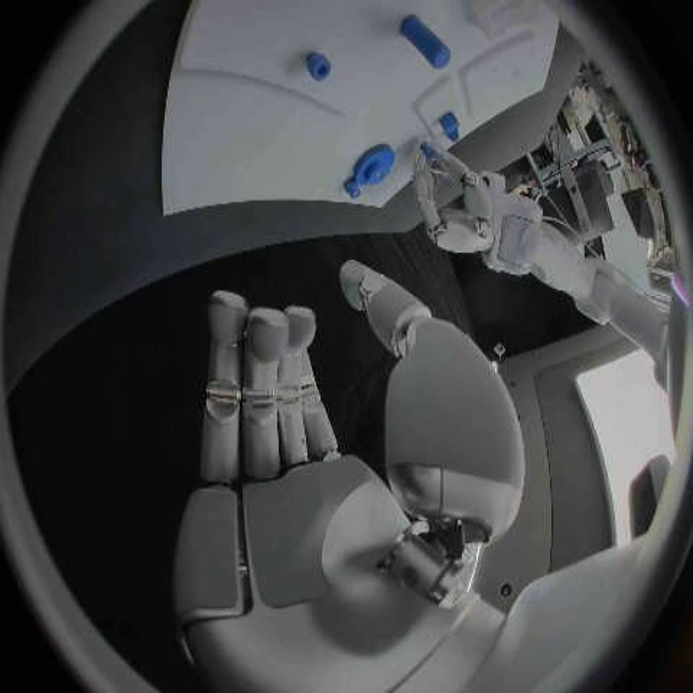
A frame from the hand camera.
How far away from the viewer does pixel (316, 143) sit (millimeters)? 155 millimeters.
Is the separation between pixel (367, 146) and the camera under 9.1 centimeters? No.
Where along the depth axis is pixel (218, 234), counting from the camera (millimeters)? 199 millimeters.
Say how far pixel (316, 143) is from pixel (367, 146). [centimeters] 7.3 centimeters.
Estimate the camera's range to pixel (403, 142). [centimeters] 20.1 centimeters.
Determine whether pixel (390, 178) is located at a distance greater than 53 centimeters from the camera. No.
